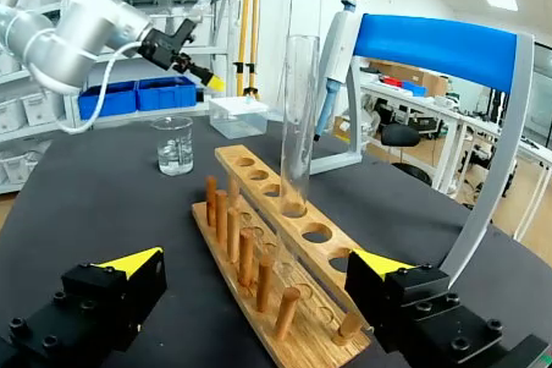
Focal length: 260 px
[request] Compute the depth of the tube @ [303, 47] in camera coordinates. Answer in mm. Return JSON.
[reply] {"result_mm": 140}
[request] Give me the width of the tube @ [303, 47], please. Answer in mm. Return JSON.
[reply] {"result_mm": 19}
